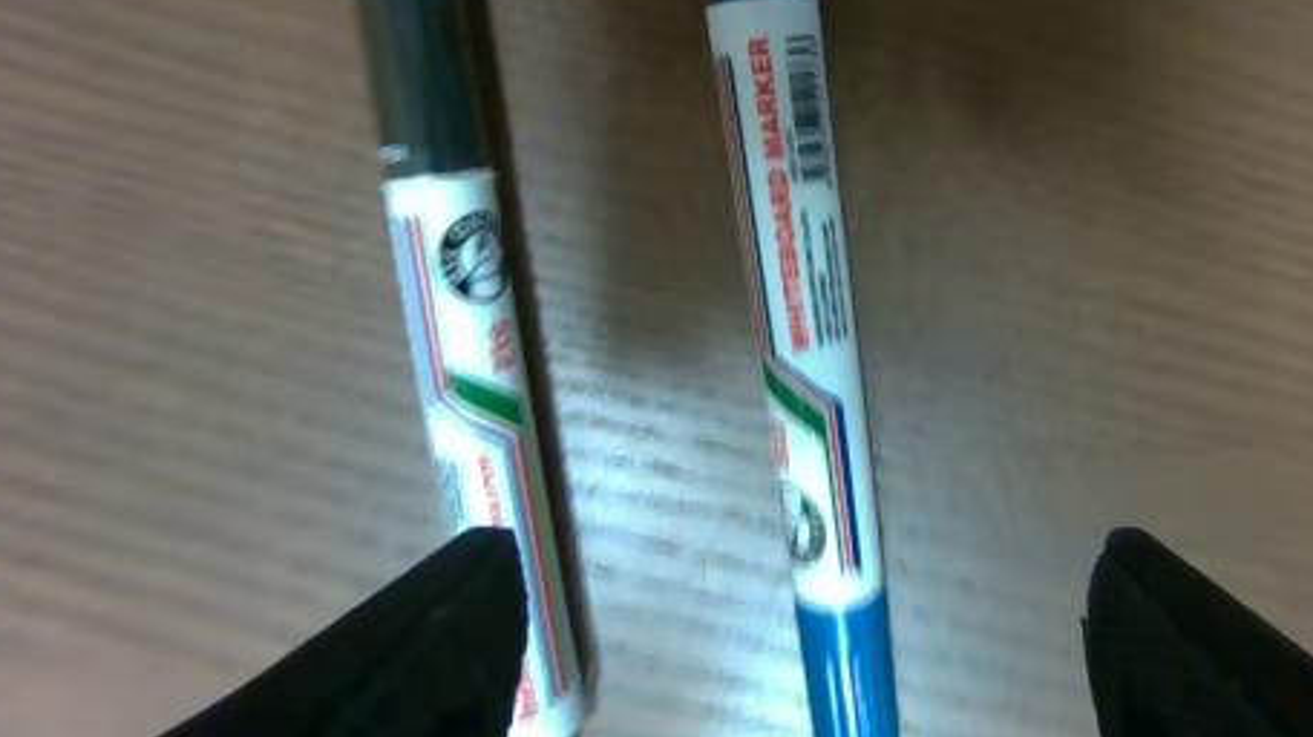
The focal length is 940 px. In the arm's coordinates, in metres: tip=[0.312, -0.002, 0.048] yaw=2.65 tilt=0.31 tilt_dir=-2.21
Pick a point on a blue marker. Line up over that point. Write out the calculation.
Blue marker: pixel (799, 306)
Going straight down, the gripper lands at: (778, 432)
Error right in the picture ≈ 0.002 m
Error up in the picture ≈ 0.019 m
Picture right, in the arm's axes = (cos(yaw), sin(yaw)) = (cos(2.65), sin(2.65)) = (-0.882, 0.472)
Picture up, in the arm's axes = (-sin(yaw), cos(yaw)) = (-0.472, -0.882)
Move = error right * picture right + error up * picture up = 0.002 * (-0.882, 0.472) + 0.019 * (-0.472, -0.882) = (-0.011, -0.016) m
Goal = tip + move = (0.312, -0.002) + (-0.011, -0.016) = (0.301, -0.018) m
Length of the move = sqrt((-0.011)^2 + (-0.016)^2) = 0.019 m
Lined up before moving (within 0.02 m)? 0.019 < 0.02, so yes
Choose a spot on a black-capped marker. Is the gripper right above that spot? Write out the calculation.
Black-capped marker: pixel (459, 332)
Going straight down, the gripper lands at: (778, 432)
Error right in the picture ≈ -0.046 m
Error up in the picture ≈ 0.015 m
Picture right, in the arm's axes = (cos(yaw), sin(yaw)) = (cos(2.65), sin(2.65)) = (-0.882, 0.472)
Picture up, in the arm's axes = (-sin(yaw), cos(yaw)) = (-0.472, -0.882)
Move = error right * picture right + error up * picture up = -0.046 * (-0.882, 0.472) + 0.015 * (-0.472, -0.882) = (0.033, -0.035) m
Goal = tip + move = (0.312, -0.002) + (0.033, -0.035) = (0.345, -0.037) m
Length of the move = sqrt(0.033^2 + (-0.035)^2) = 0.048 m
Lined up (within 0.02 m)? 0.048 >= 0.02, so no
